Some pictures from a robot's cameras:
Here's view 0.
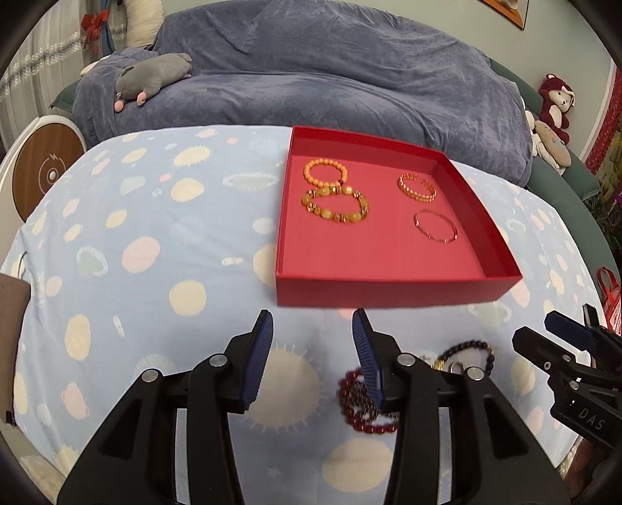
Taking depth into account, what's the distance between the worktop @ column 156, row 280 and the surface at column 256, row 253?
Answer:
approximately 10.0 cm
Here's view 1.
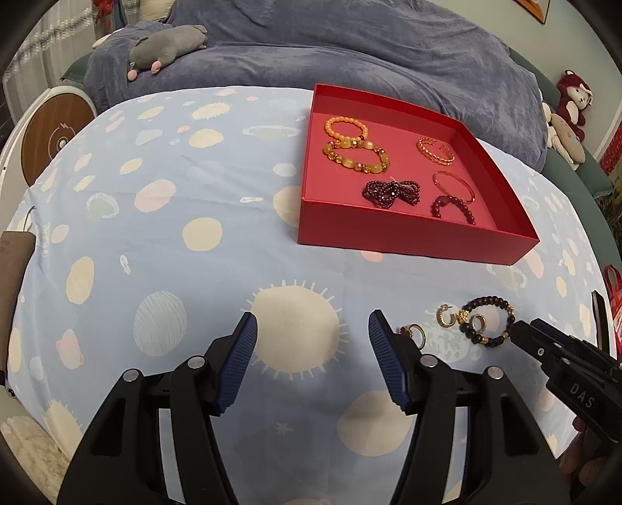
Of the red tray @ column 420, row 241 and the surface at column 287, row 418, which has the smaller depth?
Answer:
the surface at column 287, row 418
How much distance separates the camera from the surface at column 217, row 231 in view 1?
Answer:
approximately 18.1 cm
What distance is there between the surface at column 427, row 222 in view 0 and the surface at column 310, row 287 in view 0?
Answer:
approximately 19.6 cm
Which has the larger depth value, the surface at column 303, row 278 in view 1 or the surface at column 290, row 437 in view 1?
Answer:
the surface at column 303, row 278 in view 1
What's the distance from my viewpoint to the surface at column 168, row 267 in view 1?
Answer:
approximately 15.9 cm
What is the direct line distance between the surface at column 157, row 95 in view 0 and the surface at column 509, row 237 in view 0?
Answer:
approximately 120.7 cm
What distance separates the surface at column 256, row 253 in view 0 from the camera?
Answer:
approximately 21.8 cm
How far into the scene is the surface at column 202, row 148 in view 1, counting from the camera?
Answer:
approximately 24.1 cm
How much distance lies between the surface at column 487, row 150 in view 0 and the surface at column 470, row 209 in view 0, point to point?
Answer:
approximately 83.9 cm
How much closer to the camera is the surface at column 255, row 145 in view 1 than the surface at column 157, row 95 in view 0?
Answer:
42.5 cm
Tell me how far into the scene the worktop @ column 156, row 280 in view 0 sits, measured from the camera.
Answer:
approximately 18.6 cm
